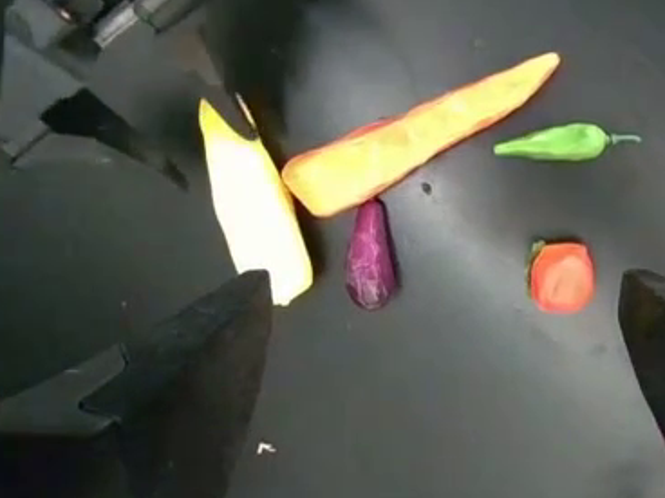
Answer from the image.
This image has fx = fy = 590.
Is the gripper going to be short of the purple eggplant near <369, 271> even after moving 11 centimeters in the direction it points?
yes
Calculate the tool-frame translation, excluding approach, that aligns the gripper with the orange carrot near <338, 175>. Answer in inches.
left 1.7 inches / down 1.3 inches
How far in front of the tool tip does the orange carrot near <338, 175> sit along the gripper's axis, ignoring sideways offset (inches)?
7.1 inches
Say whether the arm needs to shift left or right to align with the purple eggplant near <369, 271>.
left
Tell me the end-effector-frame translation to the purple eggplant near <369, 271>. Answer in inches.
left 1.2 inches / down 3.3 inches / forward 6.9 inches
